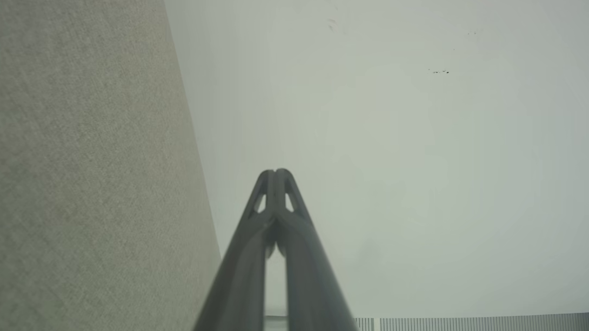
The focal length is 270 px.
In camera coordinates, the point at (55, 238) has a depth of 6 inches.
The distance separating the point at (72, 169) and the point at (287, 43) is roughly 17 inches.
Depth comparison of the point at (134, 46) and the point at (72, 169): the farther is the point at (134, 46).
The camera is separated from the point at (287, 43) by 19 inches.
